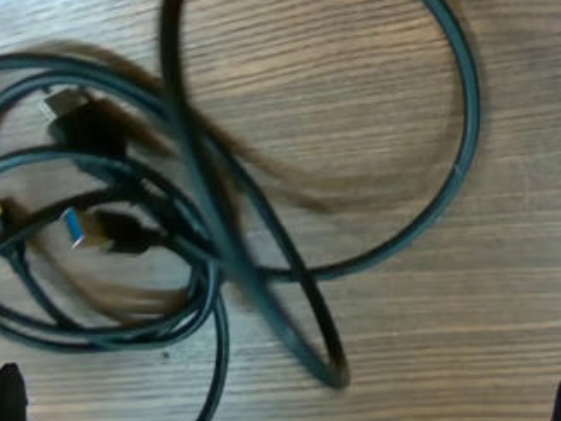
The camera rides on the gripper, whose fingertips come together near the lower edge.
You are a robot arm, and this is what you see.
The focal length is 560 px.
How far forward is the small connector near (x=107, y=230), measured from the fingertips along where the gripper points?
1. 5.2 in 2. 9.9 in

1

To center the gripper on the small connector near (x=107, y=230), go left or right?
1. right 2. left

2

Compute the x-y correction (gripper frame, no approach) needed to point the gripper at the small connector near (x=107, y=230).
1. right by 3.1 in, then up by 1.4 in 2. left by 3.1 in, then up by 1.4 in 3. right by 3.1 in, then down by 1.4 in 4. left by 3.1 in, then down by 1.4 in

4

